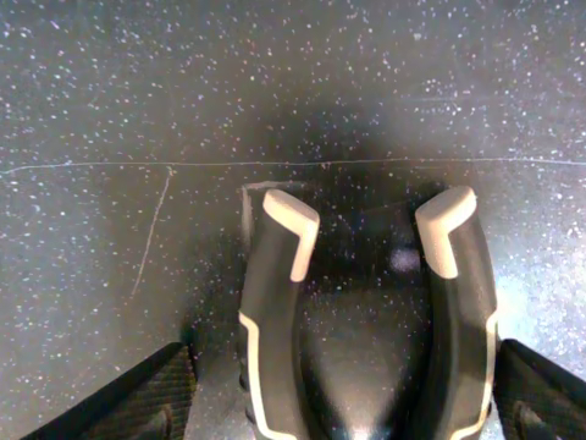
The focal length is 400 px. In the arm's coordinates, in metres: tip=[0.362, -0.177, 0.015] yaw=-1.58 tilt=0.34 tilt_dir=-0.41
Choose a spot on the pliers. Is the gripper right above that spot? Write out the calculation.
Pliers: at (277, 293)
Going straight down, the gripper lands at: (334, 362)
Gap right in the image ≈ -0.012 m
Gap up in the image ≈ 0.023 m
Image right, in the arm's axes = (cos(yaw), sin(yaw)) = (cos(-1.58), sin(-1.58)) = (-0.009, -1.000)
Image up, in the arm's axes = (-sin(yaw), cos(yaw)) = (1.000, -0.009)
Move = gap right × image right + gap up × image up = -0.012 × (-0.009, -1.000) + 0.023 × (1.000, -0.009) = (0.023, 0.012) m
Target = tip + move = (0.362, -0.177) + (0.023, 0.012) = (0.385, -0.165) m
Distance to move = √(0.023² + 0.012²) = 0.026 m
Lined up (within 0.02 m)? 0.026 ≥ 0.02, so no
